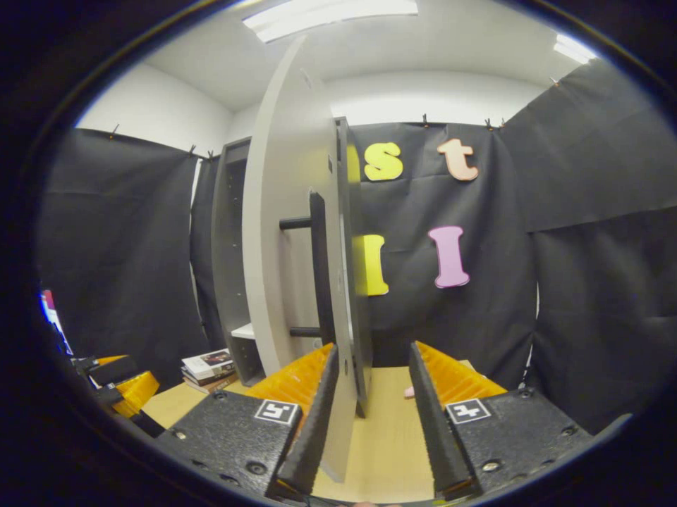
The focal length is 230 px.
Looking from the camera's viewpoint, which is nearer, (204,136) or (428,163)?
(428,163)

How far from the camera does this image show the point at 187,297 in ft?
3.573

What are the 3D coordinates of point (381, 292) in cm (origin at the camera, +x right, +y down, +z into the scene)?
(19.8, 20.9, 102.9)

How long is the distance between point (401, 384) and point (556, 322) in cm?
73.1

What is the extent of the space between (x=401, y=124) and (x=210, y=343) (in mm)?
1858

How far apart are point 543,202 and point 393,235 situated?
28.53 inches

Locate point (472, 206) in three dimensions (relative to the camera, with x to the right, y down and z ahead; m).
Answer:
(0.605, -0.251, 0.879)

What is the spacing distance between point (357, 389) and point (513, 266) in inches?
34.62

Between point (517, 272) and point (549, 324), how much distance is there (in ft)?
1.074

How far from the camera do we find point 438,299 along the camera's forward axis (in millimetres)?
928

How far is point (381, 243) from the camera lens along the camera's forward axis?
1.056 m

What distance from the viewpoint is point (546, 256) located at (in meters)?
0.649

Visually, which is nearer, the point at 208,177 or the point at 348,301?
the point at 348,301

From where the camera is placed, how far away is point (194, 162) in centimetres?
120.4

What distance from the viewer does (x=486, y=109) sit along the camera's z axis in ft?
2.999

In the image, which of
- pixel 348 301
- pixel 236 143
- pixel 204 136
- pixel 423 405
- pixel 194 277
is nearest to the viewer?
pixel 423 405

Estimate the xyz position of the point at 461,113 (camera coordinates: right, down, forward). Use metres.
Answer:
(0.700, -0.992, 0.968)

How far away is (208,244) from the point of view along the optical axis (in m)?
1.162

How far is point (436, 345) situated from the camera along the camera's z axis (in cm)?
92.4

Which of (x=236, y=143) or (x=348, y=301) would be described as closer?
(x=348, y=301)

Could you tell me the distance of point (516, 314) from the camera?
0.780m

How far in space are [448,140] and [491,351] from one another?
1258mm

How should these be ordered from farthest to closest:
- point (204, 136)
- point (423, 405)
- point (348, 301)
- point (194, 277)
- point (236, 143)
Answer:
point (204, 136)
point (194, 277)
point (236, 143)
point (348, 301)
point (423, 405)
